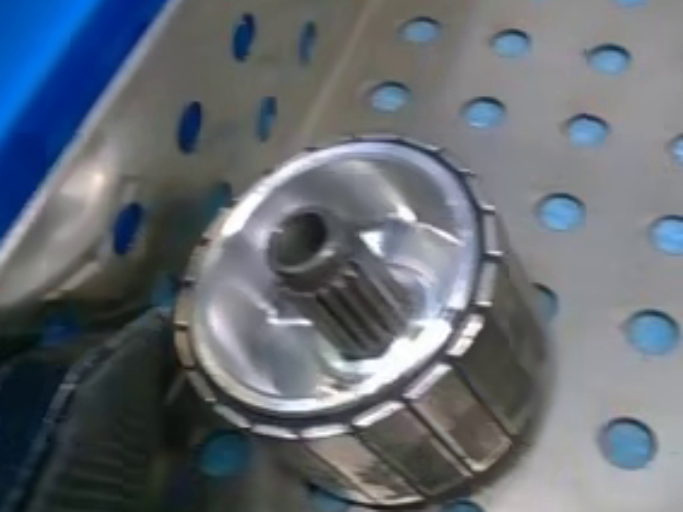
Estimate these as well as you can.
Q1. From the camera, how far is the spot at (585, 32)? Report lengths in cm. No need to be exact. Answer in a sentence.
A1. Its depth is about 14cm.

Q2. Looking at this photo, is the spot at (368, 131) or the spot at (189, 172) farther from where the picture was taken? Answer in a sentence.
A2. The spot at (368, 131) is deeper.

Q3. Identify whichever of the spot at (228, 192) and the spot at (47, 240) lies farther from the camera. Answer in a sentence.
A3. The spot at (228, 192) is the farther one.

Q4. Estimate the real-world distance between the spot at (119, 402) and the spot at (189, 172). Report lengths in cm. No need to be exact. Tell me briefly.
A4. Roughly 4cm.

Q5. Tell me how far into the scene the spot at (546, 377) sits, measured from the camera. Report lengths in cm. No need to be exact. Tell me briefly.
A5. Estimated at 11cm.

Q6. Depth estimate for the spot at (119, 402), please. Report lengths in cm. No need to be exact. Answer in a sentence.
A6. I'd estimate 8cm.

